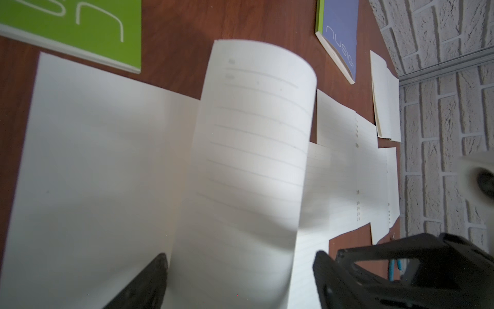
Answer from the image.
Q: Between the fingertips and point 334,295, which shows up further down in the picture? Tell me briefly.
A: In the picture, point 334,295 appears further down.
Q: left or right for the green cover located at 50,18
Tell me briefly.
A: That's left.
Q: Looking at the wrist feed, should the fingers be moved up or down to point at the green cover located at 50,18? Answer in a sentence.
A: Shift up, then it points at the green cover located at 50,18.
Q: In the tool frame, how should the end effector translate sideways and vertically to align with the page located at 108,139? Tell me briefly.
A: Go 7.6 cm left and 5.2 cm up.
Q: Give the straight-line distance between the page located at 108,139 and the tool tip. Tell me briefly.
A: 9.7 cm.
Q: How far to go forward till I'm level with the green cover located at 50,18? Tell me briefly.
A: Approximately 3.9 cm.
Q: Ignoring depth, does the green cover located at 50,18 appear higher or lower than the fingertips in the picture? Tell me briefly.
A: In the picture, the green cover located at 50,18 appears higher than the fingertips.
